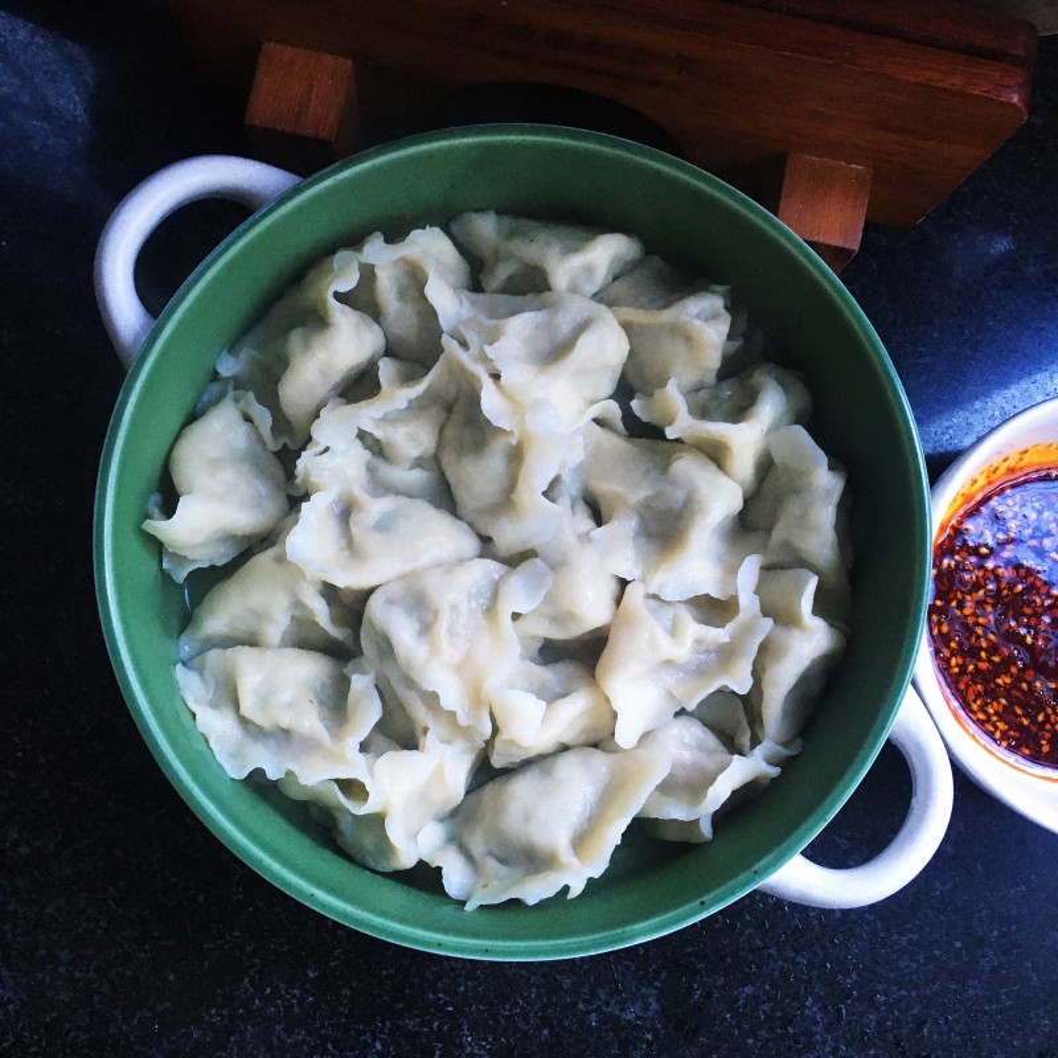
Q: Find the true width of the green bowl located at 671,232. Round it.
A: Looks like 0.21 metres.
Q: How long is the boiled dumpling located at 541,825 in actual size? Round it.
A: About 0.07 metres.
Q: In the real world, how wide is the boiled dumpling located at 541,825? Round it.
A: Somewhere near 0.04 metres.
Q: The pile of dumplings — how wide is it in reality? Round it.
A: 0.18 metres wide.
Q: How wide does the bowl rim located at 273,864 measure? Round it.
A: Probably around 0.21 metres.
